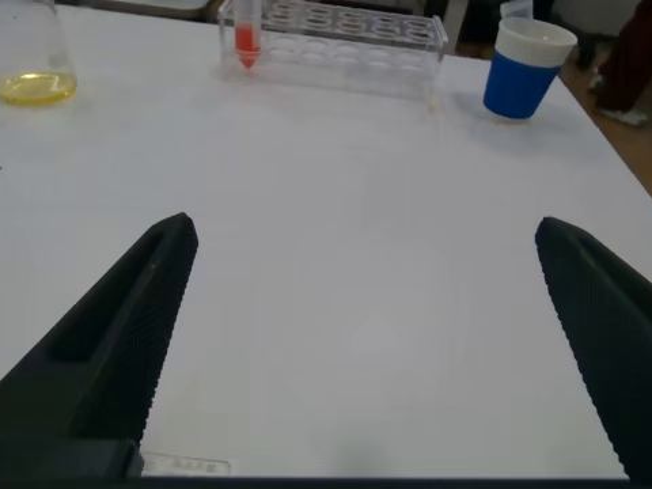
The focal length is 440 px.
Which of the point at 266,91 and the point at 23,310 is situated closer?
the point at 23,310

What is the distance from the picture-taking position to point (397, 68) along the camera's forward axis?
50.3cm

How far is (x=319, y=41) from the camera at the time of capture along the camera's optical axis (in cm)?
49.1

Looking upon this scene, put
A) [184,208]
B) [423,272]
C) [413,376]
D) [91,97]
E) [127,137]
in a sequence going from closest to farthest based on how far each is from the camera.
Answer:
[413,376] → [423,272] → [184,208] → [127,137] → [91,97]

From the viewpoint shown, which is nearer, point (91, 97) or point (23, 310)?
point (23, 310)

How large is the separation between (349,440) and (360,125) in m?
0.327

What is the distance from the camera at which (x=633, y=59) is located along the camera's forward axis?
2031 millimetres

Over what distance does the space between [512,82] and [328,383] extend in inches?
15.15

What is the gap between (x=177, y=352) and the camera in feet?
0.820

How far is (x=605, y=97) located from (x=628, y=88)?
11.4 centimetres

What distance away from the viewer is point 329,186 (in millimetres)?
377

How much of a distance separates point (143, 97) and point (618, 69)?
7.894 ft

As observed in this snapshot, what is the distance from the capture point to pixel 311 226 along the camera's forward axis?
1.109 ft

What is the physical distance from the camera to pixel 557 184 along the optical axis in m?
0.411

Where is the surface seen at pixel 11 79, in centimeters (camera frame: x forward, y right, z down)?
(40.6, -28.8, -15.1)

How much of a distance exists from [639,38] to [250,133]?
232.0 cm

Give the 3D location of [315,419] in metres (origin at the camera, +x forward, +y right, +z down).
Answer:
(0.229, -0.005, 0.091)

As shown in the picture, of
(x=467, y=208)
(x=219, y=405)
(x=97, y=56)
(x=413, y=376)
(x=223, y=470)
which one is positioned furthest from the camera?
(x=97, y=56)

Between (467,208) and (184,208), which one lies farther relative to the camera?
(467,208)

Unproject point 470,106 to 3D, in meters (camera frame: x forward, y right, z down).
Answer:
(0.516, 0.170, -0.162)

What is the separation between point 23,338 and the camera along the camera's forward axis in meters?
0.247

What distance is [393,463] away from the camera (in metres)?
0.216

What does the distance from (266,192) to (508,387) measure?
229 millimetres
